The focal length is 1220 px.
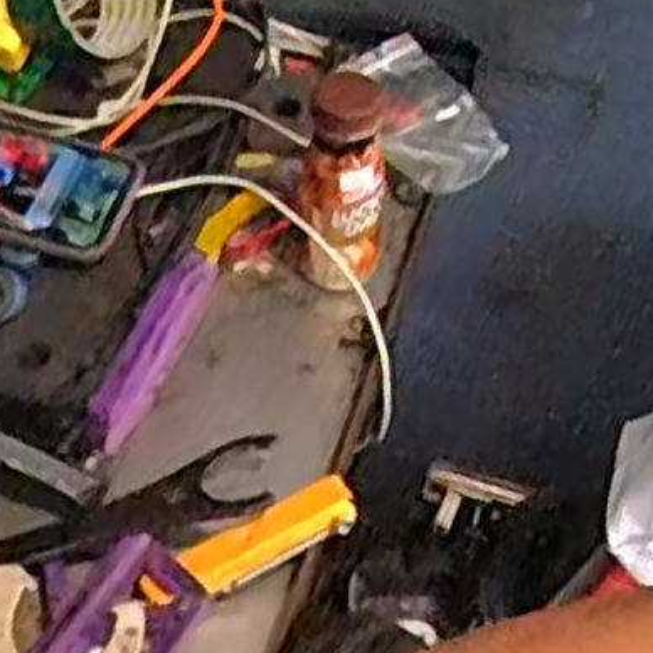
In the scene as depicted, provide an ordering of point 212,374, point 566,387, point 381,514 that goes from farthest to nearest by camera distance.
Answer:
point 381,514, point 566,387, point 212,374

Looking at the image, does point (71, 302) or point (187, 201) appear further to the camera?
point (187, 201)

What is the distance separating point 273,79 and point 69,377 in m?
0.261

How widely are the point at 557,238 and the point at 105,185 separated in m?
0.486

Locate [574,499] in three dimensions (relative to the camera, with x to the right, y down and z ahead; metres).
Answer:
(0.252, 0.174, 1.262)

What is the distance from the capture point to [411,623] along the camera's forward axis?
1313 mm

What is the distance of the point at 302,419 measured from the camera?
2.352 feet

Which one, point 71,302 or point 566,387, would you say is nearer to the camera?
point 71,302

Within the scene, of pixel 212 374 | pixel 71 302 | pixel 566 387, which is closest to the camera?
pixel 71 302

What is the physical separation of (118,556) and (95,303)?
13.6cm

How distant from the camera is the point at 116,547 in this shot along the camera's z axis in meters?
0.618

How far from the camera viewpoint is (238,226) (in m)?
0.784

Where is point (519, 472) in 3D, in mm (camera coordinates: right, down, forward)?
(197, 147, 1265)

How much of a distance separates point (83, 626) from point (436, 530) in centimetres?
76.0

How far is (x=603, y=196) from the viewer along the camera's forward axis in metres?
0.983

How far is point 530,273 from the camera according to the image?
1.093m

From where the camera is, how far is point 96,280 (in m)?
0.665

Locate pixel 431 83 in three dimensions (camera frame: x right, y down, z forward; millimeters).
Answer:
(73, -169, 839)

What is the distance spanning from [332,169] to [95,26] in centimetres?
22.1

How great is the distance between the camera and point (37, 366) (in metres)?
0.655

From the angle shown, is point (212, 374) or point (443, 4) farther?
point (443, 4)

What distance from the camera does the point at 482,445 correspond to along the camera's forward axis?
125.7 centimetres

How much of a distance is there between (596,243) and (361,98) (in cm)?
41.7
